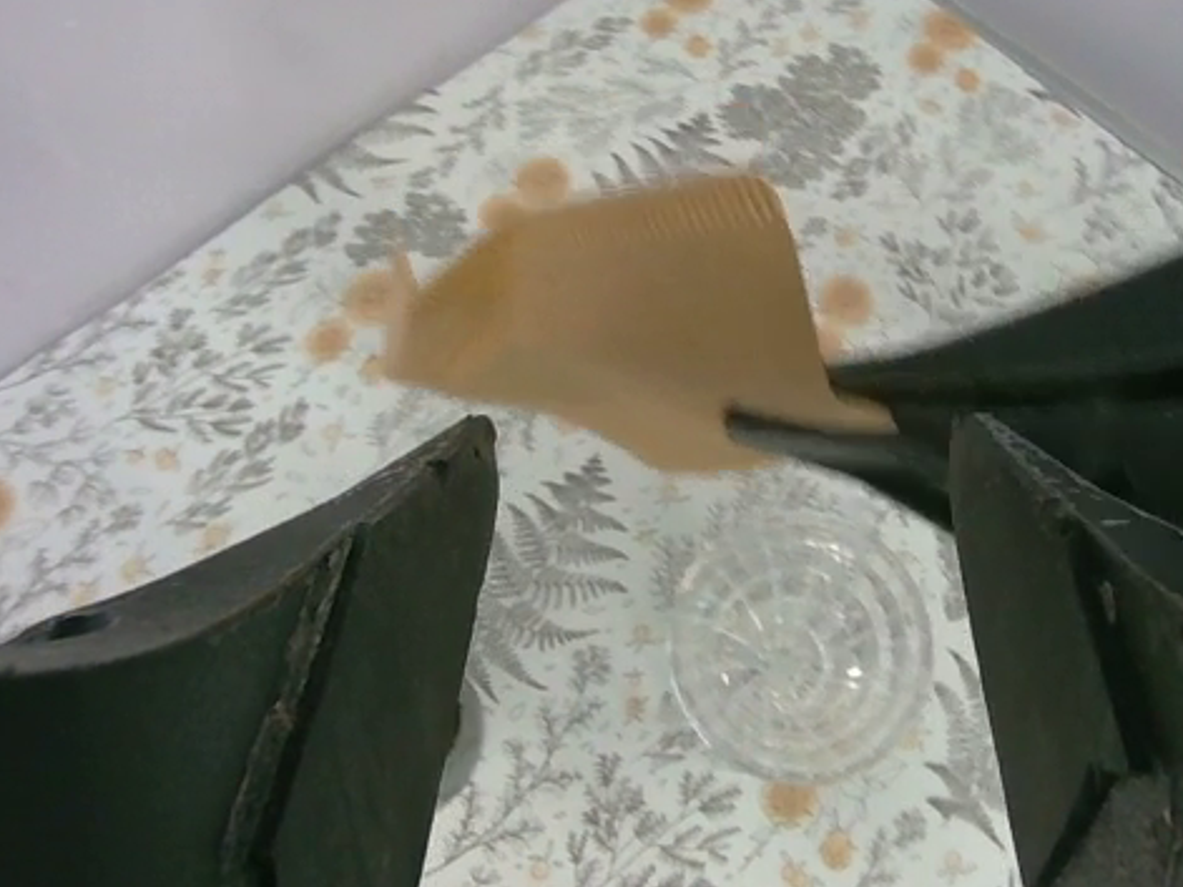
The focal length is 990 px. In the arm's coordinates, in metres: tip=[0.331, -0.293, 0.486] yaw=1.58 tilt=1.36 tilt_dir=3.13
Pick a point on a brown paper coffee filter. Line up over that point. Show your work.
Brown paper coffee filter: pixel (631, 315)
Going straight down, the gripper lands at: (677, 740)
Gap right in the image: about -0.014 m
Gap up in the image: about 0.019 m
Image right, in the arm's axes = (cos(yaw), sin(yaw)) = (cos(1.58), sin(1.58)) = (-0.009, 1.000)
Image up, in the arm's axes = (-sin(yaw), cos(yaw)) = (-1.000, -0.009)
Move = gap right * image right + gap up * image up = -0.014 * (-0.009, 1.000) + 0.019 * (-1.000, -0.009) = (-0.019, -0.014) m
New position = tip + move = (0.331, -0.293) + (-0.019, -0.014) = (0.312, -0.307) m
Length of the move = sqrt((-0.019)^2 + (-0.014)^2) = 0.024 m
Lined up to begin with (within 0.02 m)? 0.024 >= 0.02, so no
